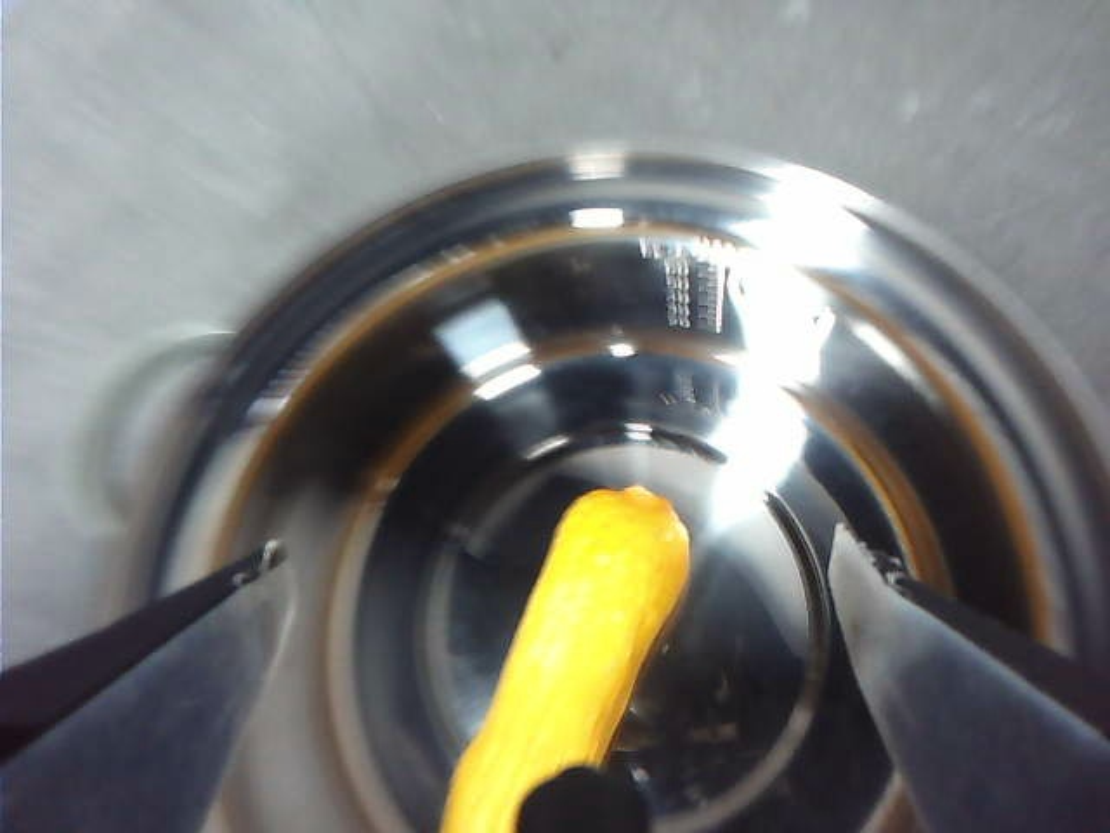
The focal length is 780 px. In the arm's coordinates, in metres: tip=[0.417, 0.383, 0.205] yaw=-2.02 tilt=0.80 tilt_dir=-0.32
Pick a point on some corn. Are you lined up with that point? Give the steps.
Corn: at (581, 651)
Where the gripper would land if it went straight down: (607, 636)
Error right in the picture ≈ -0.007 m
Error up in the picture ≈ -0.003 m
Picture right, in the arm's axes = (cos(yaw), sin(yaw)) = (cos(-2.02), sin(-2.02)) = (-0.434, -0.901)
Picture up, in the arm's axes = (-sin(yaw), cos(yaw)) = (0.901, -0.434)
Move = error right × picture right + error up × picture up = -0.007 × (-0.434, -0.901) + (-0.003) × (0.901, -0.434) = (0.000, 0.008) m
Goal = tip + move = (0.417, 0.383) + (0.000, 0.008) = (0.417, 0.391) m
Length of the move = √(0.000² + 0.008²) = 0.008 m
Lined up (within 0.02 m)? 0.008 < 0.02, so yes
